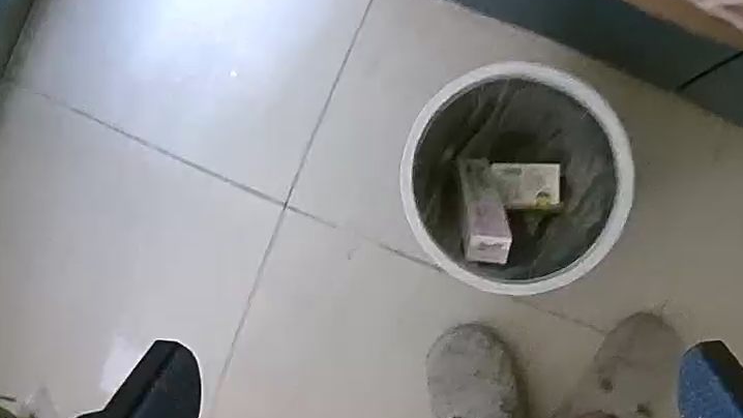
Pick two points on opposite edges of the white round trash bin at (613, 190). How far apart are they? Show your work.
Physical span ≈ 25.0 cm
Edges: (469, 286), (564, 71)
Span in the image = √((564 - 469)² + (286 - 71)²) = 235 px
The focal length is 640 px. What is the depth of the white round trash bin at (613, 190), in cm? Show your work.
Distance from the camera = focal length · physical span / span in the image = 640 · 25.0 / 235 = 68.1 cm
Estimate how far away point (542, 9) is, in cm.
72.8
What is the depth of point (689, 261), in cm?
90.7
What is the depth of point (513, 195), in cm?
83.9
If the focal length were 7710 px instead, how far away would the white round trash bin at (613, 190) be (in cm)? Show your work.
Distance from the camera = focal length · physical span / span in the image = 7710 · 25.0 / 235 = 820.2 cm
